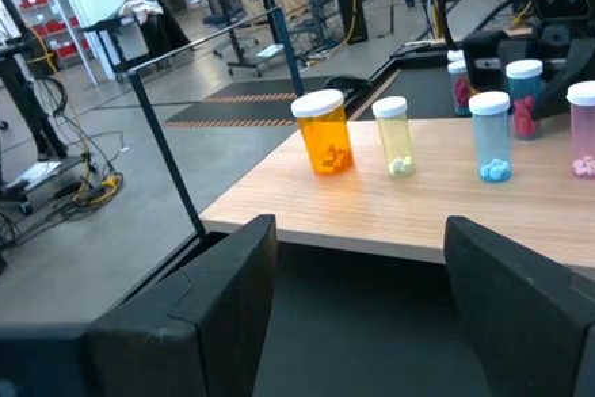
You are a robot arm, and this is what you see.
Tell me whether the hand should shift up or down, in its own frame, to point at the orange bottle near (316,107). In the tool frame, pointing straight at the orange bottle near (316,107) requires the gripper to move down.
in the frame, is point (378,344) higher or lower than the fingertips Point (378,344) is lower in the frame.
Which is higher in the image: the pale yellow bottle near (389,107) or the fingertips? In the image, the pale yellow bottle near (389,107) appears higher than the fingertips.
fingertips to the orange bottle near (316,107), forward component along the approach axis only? The orange bottle near (316,107) is 10.3 inches ahead.
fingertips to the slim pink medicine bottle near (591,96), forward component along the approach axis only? The slim pink medicine bottle near (591,96) is 6.7 inches ahead.
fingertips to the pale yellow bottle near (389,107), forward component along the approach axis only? The pale yellow bottle near (389,107) is 9.6 inches ahead.
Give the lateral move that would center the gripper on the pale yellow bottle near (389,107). I'd say 1.7 inches right.
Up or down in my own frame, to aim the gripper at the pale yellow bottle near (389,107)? For pointing at the pale yellow bottle near (389,107), the required vertical shift in the end effector's frame is down.
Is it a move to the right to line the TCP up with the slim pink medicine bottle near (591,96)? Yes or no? Yes.
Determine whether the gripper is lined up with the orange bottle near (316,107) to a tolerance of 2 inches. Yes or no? Yes.
